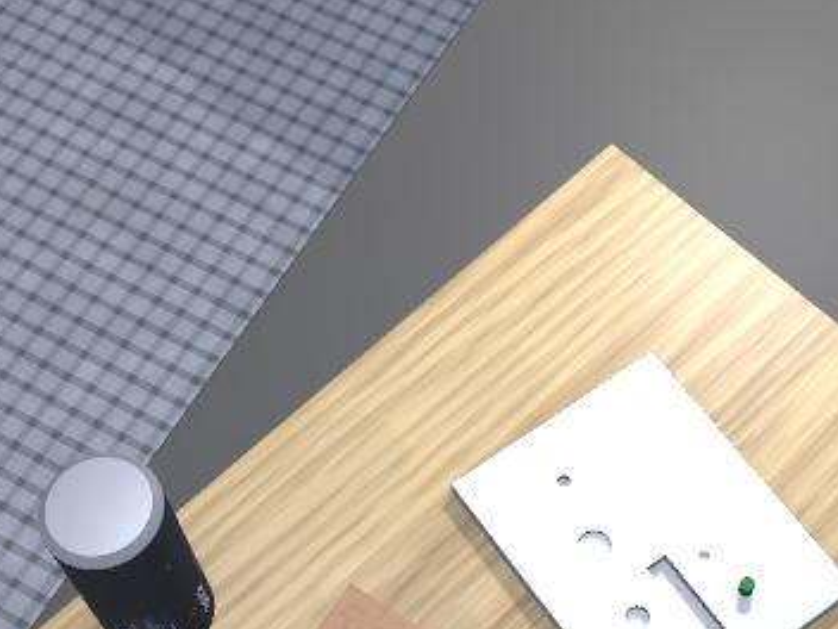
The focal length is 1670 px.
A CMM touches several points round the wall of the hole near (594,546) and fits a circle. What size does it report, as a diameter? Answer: 1.7 cm
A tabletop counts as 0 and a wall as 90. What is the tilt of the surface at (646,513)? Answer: 0°
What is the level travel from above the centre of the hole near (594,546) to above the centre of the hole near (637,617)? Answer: 4.2 cm
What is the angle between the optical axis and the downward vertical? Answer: 30°
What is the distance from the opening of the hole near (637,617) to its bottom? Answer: 0.5 cm
